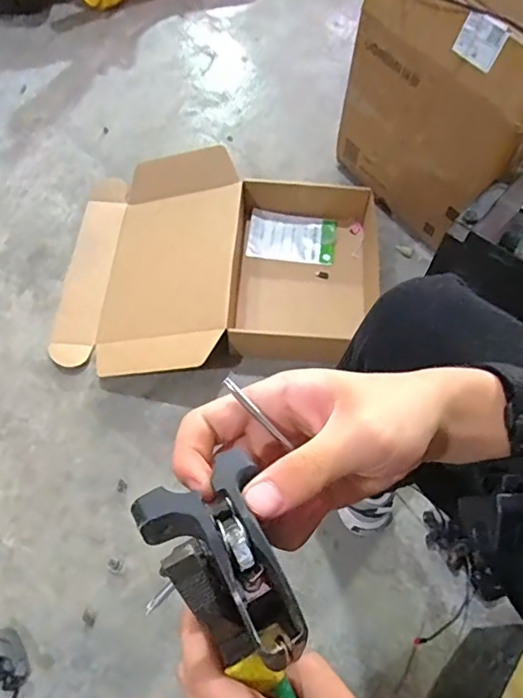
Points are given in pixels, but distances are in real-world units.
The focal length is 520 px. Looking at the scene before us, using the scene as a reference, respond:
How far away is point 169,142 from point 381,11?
21.27 inches

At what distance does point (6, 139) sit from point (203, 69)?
53.8 cm

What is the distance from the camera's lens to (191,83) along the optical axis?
1.47 meters

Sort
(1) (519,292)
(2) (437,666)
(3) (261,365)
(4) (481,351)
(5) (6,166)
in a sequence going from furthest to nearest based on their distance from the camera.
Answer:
(5) (6,166), (3) (261,365), (1) (519,292), (2) (437,666), (4) (481,351)

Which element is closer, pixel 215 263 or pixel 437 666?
pixel 437 666

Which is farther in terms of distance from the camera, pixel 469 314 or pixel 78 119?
pixel 78 119

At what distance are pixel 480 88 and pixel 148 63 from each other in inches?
39.91

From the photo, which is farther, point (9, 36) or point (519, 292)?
point (9, 36)

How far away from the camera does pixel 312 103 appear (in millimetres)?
1438

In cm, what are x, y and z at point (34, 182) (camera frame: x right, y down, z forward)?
(-50.6, -36.2, 123.3)

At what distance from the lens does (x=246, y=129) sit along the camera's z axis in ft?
4.43

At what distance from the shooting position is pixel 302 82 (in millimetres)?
1491

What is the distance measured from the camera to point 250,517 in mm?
184

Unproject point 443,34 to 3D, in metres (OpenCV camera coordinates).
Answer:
(0.295, -0.499, 0.895)

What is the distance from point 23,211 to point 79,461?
614mm

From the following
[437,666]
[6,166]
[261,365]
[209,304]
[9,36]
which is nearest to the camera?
[437,666]

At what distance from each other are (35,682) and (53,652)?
4.3 centimetres

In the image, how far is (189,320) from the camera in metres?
1.06

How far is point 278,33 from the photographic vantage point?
63.38 inches

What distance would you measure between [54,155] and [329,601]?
113.4 centimetres

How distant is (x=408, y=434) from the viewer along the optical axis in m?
0.22

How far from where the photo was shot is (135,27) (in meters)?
1.56

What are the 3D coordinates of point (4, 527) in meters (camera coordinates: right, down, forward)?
(-0.408, 0.288, 0.817)
